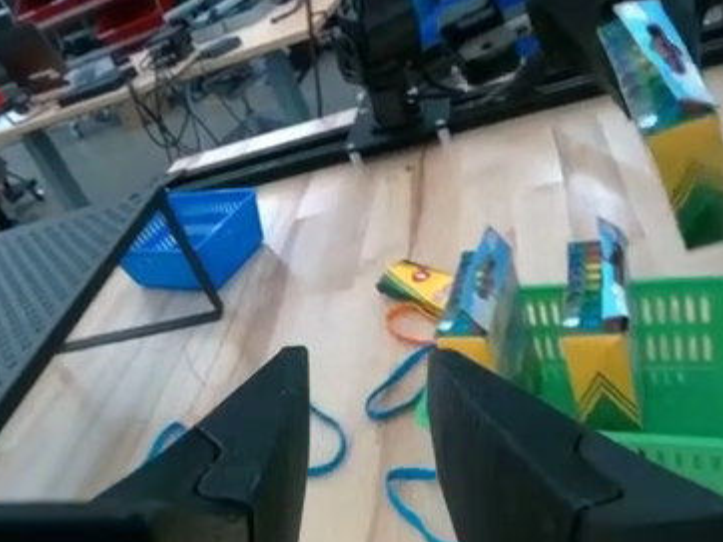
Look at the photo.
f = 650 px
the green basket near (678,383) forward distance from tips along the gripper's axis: 21.8 centimetres
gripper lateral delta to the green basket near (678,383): right: 19.2 centimetres
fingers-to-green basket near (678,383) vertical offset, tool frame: down: 12.5 centimetres
